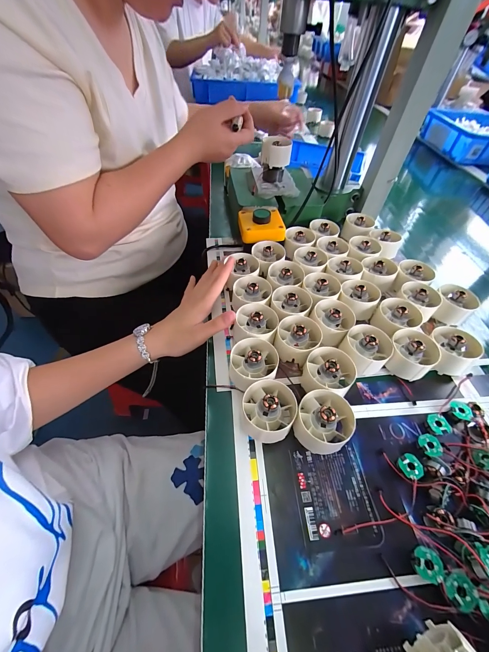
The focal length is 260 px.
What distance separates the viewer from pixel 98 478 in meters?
0.361

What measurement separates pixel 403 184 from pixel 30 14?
4.688 ft

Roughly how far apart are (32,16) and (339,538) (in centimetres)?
57.5

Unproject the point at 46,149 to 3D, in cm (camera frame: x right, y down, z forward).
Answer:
(-22.9, -20.4, 30.4)

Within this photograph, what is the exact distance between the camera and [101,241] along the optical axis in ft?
1.243

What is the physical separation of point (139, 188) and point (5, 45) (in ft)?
0.549

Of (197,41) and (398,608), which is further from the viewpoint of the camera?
(197,41)

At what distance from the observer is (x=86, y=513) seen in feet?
1.040

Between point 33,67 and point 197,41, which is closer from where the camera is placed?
point 33,67

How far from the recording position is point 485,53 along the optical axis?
90.9 cm

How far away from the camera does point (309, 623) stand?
0.185m

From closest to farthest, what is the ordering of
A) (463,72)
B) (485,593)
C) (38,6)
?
1. (485,593)
2. (38,6)
3. (463,72)

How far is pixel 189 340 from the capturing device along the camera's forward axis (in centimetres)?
32.1

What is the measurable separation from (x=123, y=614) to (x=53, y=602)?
0.436ft

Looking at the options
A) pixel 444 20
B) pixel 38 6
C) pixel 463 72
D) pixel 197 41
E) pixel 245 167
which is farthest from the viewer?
pixel 197 41

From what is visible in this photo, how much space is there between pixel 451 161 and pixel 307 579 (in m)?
1.073

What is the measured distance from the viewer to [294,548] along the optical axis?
0.690ft

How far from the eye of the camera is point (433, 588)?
0.197m

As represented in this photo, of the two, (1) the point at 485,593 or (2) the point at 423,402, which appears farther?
(2) the point at 423,402

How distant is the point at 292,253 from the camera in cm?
40.7

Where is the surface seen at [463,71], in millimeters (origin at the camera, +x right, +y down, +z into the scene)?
(754, -877, 907)

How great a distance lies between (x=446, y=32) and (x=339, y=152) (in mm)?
178

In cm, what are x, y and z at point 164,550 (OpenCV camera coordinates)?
(-10.6, 29.9, 35.1)
